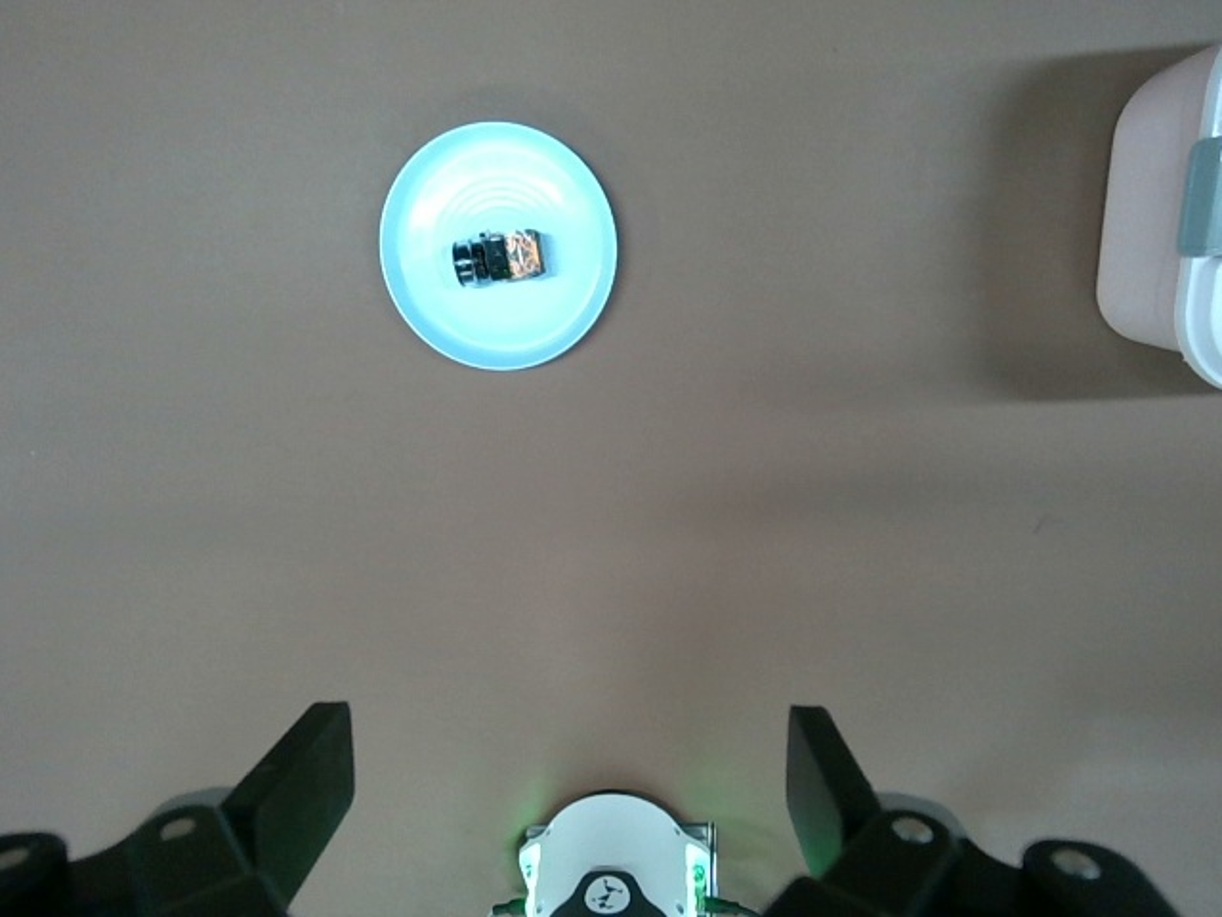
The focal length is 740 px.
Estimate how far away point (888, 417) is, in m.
0.612
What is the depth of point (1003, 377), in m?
0.600
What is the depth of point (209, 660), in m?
0.697
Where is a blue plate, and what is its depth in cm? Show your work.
Position in the image: (493, 176)
Edge pixels: (498, 123), (498, 369)
Size in pixels = 369 − 123 = 246 px
Real size ≈ 18.4 cm
Depth = focal length × real size ÷ size in pixels = 740 × 18.4 ÷ 246 = 55.3 cm
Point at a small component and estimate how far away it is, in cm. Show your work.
Position in the image: (493, 256)
Edge pixels: (453, 263), (540, 252)
Size in pixels = √((540 − 453)² + (263 − 252)²) = 88 px
Real size ≈ 6.6 cm
Depth = focal length × real size ÷ size in pixels = 740 × 6.6 ÷ 88 = 55.5 cm
